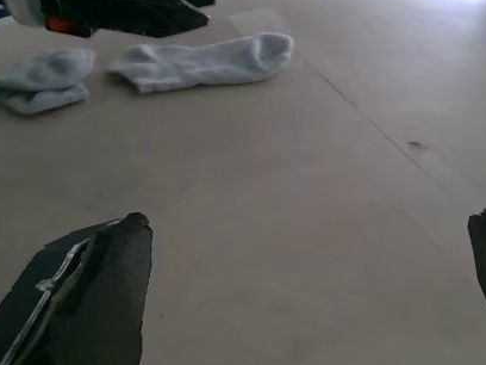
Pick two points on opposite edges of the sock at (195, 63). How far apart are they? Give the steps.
True size: about 17.4 cm
Edge pixels: (110, 72), (291, 54)
Size in pixels = sqrt((291 - 110)^2 + (72 - 54)^2) = 182 px
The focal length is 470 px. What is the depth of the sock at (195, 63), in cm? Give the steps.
Depth = focal length * true size / size in pixels = 470 * 17.4 / 182 = 44.9 cm
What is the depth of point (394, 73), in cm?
41.7
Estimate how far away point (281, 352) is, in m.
0.22
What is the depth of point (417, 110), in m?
0.37
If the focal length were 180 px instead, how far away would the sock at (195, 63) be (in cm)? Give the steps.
Depth = focal length * true size / size in pixels = 180 * 17.4 / 182 = 17.2 cm
